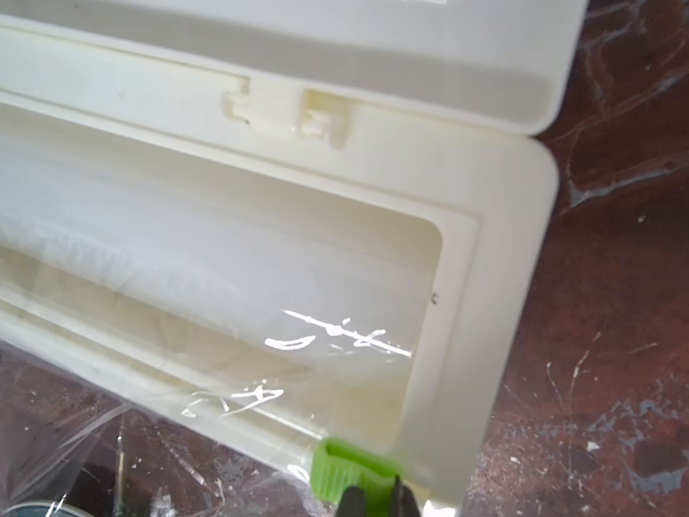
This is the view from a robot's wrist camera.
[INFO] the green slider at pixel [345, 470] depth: 9.8 centimeters
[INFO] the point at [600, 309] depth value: 14.7 centimeters
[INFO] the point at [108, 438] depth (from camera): 24.7 centimeters
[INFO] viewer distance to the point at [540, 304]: 15.5 centimeters
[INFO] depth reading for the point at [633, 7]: 13.3 centimeters
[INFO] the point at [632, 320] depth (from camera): 14.4 centimeters
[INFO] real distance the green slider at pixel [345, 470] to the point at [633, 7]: 16.1 centimeters
